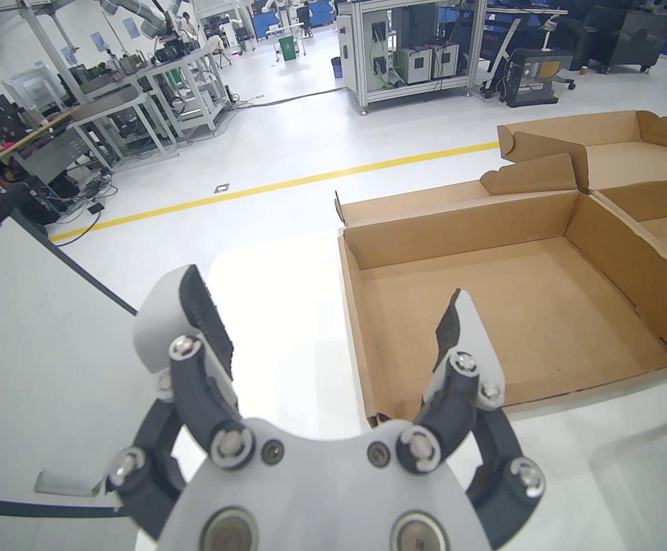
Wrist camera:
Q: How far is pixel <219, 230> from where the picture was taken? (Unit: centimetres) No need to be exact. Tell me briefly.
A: Maybe 177 centimeters.
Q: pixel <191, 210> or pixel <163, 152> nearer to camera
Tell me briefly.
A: pixel <191, 210>
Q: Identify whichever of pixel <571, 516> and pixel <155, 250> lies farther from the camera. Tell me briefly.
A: It's pixel <155, 250>.
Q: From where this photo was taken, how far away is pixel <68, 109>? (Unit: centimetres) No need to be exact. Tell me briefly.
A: Roughly 265 centimeters.
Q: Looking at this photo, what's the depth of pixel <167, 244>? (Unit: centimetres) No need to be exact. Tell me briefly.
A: Approximately 177 centimeters.
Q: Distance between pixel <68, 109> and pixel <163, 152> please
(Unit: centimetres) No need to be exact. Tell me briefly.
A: About 124 centimeters, straight-line.
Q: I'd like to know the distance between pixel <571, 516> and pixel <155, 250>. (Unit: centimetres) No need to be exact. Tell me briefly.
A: It's about 216 centimeters.
